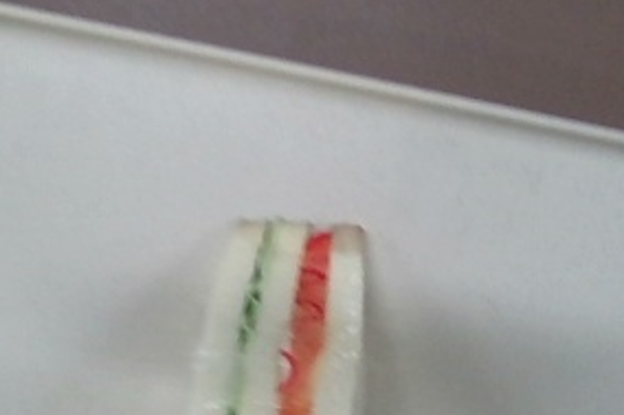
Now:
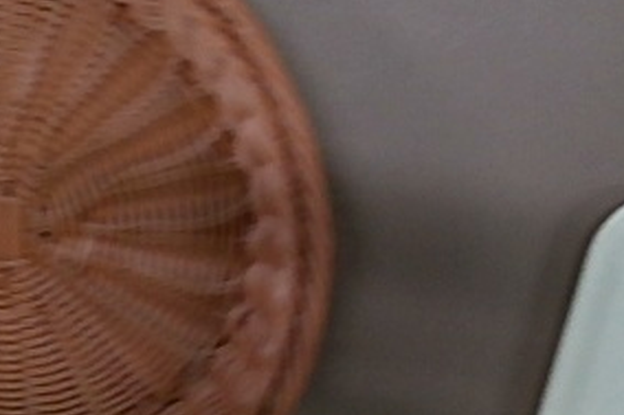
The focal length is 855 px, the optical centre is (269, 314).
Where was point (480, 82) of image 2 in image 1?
out of view
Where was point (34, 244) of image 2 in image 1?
out of view
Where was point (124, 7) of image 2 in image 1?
out of view
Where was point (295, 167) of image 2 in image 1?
out of view
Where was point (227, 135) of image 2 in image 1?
out of view
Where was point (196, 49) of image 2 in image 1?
out of view
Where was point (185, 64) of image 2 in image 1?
out of view
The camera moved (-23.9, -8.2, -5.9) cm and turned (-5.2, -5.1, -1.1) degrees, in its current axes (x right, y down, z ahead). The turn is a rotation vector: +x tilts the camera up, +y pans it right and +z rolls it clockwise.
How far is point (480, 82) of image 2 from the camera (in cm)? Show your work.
Same point in image 1: out of view, so can't triangulate
Depth by eye ≈ 34.9 cm
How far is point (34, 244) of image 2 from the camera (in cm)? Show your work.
Same point in image 1: out of view, so can't triangulate
Depth by eye ≈ 38.3 cm
